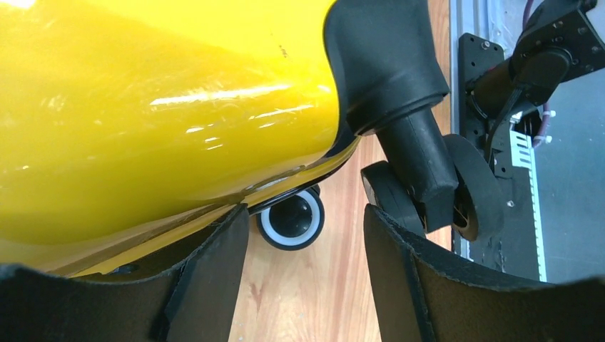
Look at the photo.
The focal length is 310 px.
Weighing the spot at (334, 204) against the spot at (583, 246) for camera distance, the nearer is the spot at (334, 204).
The camera sees the spot at (571, 223) at a depth of 397 millimeters.
The spot at (590, 187) has a depth from the camera of 426 millimeters.
The spot at (445, 42) lies at roughly 418 millimeters from the camera.
